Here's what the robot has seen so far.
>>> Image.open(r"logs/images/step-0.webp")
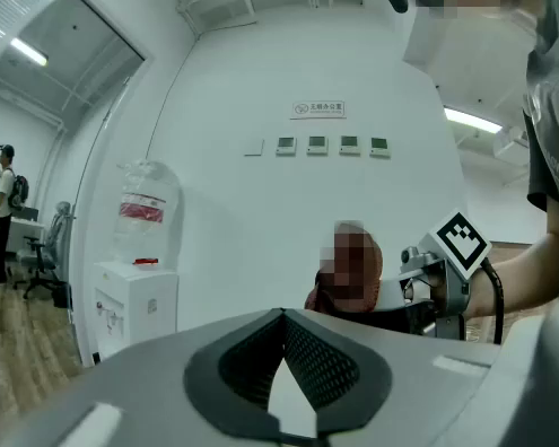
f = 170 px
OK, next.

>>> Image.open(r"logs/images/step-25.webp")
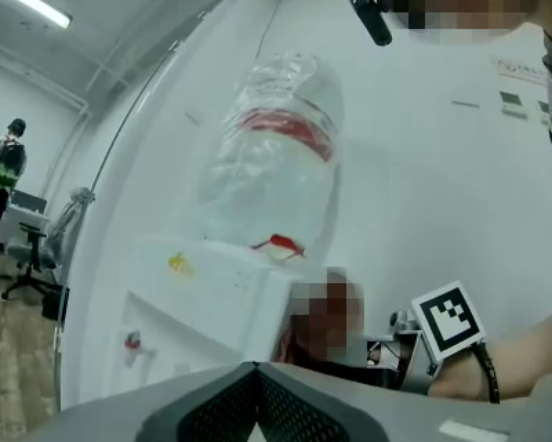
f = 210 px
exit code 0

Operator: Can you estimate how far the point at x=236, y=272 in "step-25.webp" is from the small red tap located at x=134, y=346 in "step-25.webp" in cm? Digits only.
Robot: 19.4
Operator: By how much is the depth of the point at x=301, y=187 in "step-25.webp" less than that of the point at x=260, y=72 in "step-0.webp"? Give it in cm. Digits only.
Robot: 49.7
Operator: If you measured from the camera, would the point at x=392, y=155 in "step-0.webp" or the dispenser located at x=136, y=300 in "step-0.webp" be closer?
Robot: dispenser located at x=136, y=300 in "step-0.webp"
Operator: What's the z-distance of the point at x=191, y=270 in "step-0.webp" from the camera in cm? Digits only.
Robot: 72.6
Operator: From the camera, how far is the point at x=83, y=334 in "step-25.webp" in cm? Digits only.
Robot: 49.1
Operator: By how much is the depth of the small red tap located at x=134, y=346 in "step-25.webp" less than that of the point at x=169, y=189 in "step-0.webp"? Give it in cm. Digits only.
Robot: 45.4
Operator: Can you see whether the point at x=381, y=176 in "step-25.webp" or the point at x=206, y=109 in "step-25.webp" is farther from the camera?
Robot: point at x=206, y=109 in "step-25.webp"
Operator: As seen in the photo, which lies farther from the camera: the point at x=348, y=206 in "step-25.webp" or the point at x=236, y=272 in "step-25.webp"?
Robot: point at x=348, y=206 in "step-25.webp"
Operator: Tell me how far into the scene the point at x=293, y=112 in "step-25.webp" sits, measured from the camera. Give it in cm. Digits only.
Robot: 35.2
